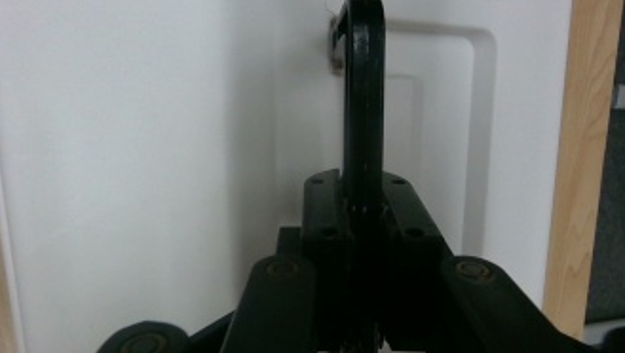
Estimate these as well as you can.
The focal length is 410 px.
Q1. Which one is farther, camera-wise: the point at (434, 16) or the point at (337, 245)?
[A] the point at (434, 16)
[B] the point at (337, 245)
A1. A

Q2. Which one is farther, camera-wise: the point at (462, 202) or the point at (555, 243)?
[A] the point at (462, 202)
[B] the point at (555, 243)
A2. B

Q3. Which one is farther, camera-wise: the point at (373, 4) or the point at (86, 133)?
[A] the point at (373, 4)
[B] the point at (86, 133)
A3. B

Q4. Need depth of the point at (67, 37) from the camera.
[A] 14.6cm
[B] 6.4cm
[C] 4.2cm
[D] 9.6cm
A4. D

Q5. Find the distance between the point at (555, 243) and the point at (337, 245).
[A] 81.7cm
[B] 54.1cm
[C] 35.9cm
A5. C

